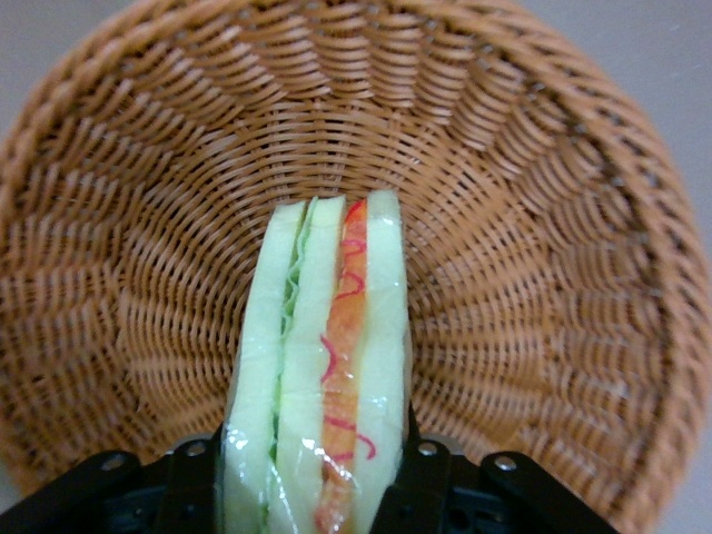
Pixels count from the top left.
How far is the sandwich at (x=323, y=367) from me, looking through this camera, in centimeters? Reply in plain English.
The depth of the sandwich at (x=323, y=367) is 12.3 cm.
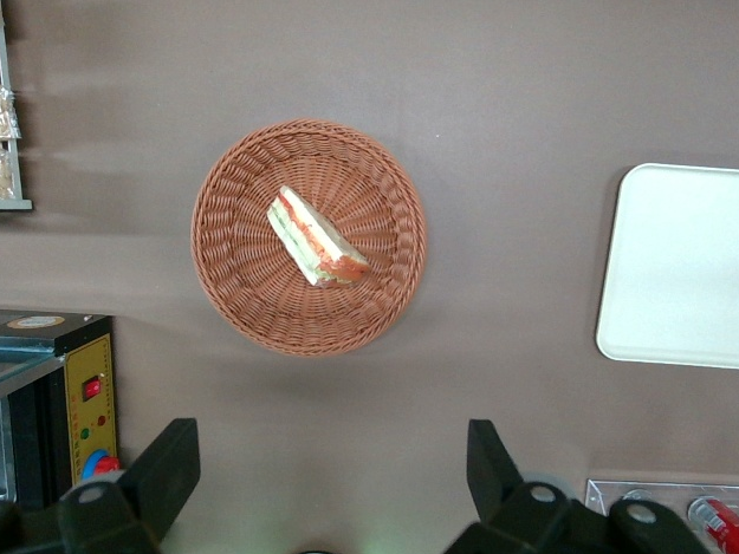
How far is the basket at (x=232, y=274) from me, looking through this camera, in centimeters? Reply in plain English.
The depth of the basket at (x=232, y=274) is 61.1 cm.
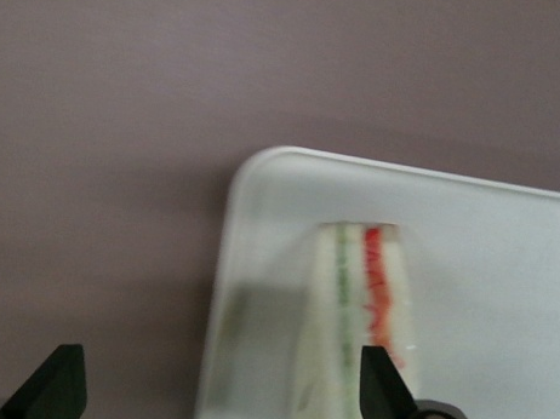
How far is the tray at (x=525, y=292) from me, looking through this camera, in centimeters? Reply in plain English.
The depth of the tray at (x=525, y=292) is 31.6 cm.
